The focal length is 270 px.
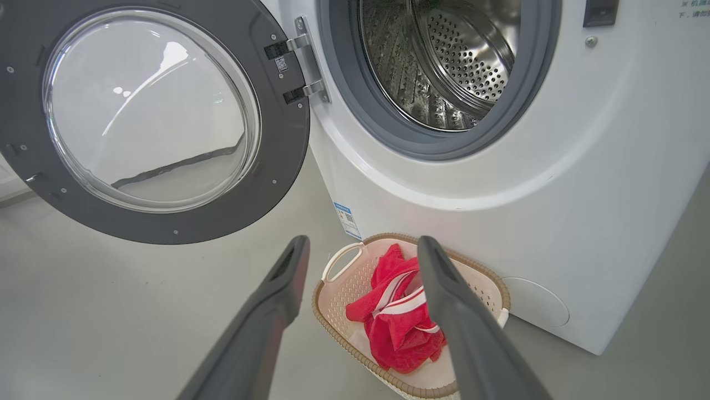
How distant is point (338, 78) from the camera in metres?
0.450

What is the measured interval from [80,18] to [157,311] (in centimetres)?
72.9

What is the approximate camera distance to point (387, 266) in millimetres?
456

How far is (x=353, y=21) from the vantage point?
426 mm

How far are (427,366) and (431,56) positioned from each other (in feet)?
2.077

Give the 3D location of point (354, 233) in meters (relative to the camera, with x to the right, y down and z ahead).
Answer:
(0.008, 0.091, 0.726)

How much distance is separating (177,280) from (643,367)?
42.38 inches

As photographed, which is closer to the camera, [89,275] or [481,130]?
[481,130]

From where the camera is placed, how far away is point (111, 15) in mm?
340

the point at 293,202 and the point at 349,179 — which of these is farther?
the point at 293,202

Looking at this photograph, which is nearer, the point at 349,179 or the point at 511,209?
the point at 511,209

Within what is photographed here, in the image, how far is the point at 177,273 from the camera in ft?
2.904

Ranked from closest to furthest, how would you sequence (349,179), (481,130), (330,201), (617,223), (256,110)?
1. (617,223)
2. (481,130)
3. (256,110)
4. (349,179)
5. (330,201)

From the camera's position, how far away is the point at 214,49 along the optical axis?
39.3 cm

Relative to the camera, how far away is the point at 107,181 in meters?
0.391

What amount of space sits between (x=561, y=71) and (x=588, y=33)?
0.112 feet

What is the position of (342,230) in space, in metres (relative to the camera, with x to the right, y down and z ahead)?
(-0.026, 0.092, 0.805)

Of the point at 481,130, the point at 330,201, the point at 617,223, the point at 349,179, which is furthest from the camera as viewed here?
the point at 330,201

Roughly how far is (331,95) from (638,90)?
397 millimetres

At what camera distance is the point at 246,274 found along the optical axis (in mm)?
771

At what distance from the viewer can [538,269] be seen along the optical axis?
1.167 ft

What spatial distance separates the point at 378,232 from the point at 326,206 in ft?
1.126

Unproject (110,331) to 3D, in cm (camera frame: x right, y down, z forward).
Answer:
(-69.3, 38.3, 76.4)
